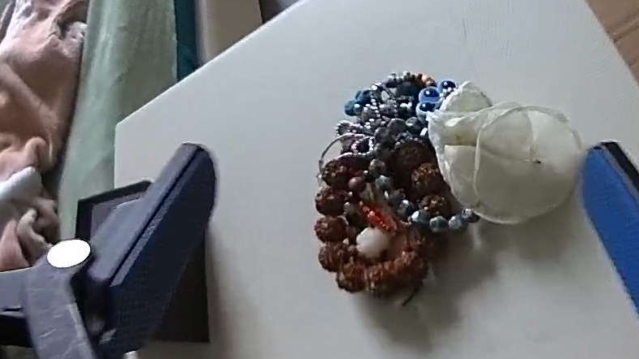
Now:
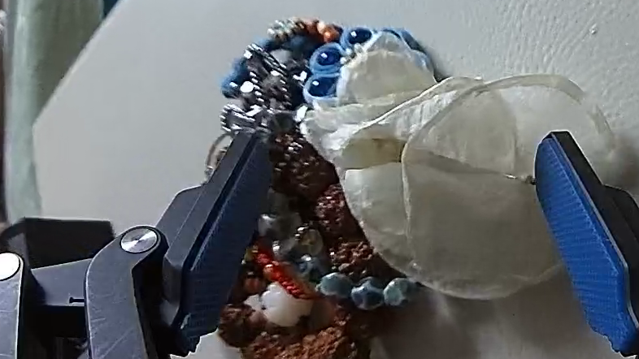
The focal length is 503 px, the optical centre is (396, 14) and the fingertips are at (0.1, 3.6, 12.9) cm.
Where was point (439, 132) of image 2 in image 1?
[495, 129]
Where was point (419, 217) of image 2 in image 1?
[481, 170]
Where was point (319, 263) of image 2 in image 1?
[410, 206]
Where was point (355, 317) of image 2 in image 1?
[427, 240]
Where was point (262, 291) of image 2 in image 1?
[356, 234]
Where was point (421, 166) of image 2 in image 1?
[483, 148]
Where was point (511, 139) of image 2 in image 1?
[530, 138]
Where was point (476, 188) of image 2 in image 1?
[509, 162]
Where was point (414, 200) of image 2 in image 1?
[479, 162]
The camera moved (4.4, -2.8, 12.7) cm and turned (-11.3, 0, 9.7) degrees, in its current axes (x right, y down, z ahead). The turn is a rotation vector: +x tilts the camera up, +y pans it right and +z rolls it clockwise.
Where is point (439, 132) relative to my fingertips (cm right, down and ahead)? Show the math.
In image 1: (495, 129)
Lens distortion: small
Without the rotation = (495, 129) rotated by (11.3, 0, -9.7) degrees = (502, 11)
Parallax in y = 11 - 132 = -121 px
Pixels from centre = 11 - 14 = -3 px
Depth = (focal length × move down - pixels from centre × move ahead) / parallax = (503 × (-2.8) - (-3) × 12.7) / (-121) = (-1408.4 - (-38.1)) / (-121) = -1370.3 / (-121) = 11.3 cm
Right of the camera = (x - centre x) × depth / focal length = (439 - 396) × 11.3 / 503 = 1.0 cm
Down from the camera = (y - centre y) × depth / focal length = (132 - 14) × 11.3 / 503 = 2.7 cm
From the fingertips = (right, down, depth) - fingertips = (1.0, 2.7, 11.3) - (0.1, 3.6, 12.9) = (0.9, -0.9, -1.6) cm
Between the fingers? maybe
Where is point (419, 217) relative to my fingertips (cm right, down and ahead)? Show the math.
In image 1: (481, 170)
Lens distortion: small
Without the rotation = (481, 170) rotated by (11.3, 0, -9.7) degrees = (494, 51)
Parallax in y = 51 - 217 = -166 px
Pixels from centre = 51 - 14 = 37 px
Depth = (focal length × move down - pixels from centre × move ahead) / parallax = (503 × (-2.8) - 37 × 12.7) / (-166) = (-1408.4 - 469.9) / (-166) = -1878.3 / (-166) = 11.3 cm
Right of the camera ≈ 0.5 cm
Down from the camera ≈ 4.8 cm
From the fingertips = (right, down, depth) - fingertips = (0.5, 4.8, 11.3) - (0.1, 3.6, 12.9) = (0.4, 1.2, -1.6) cm
Between the fingers? yes
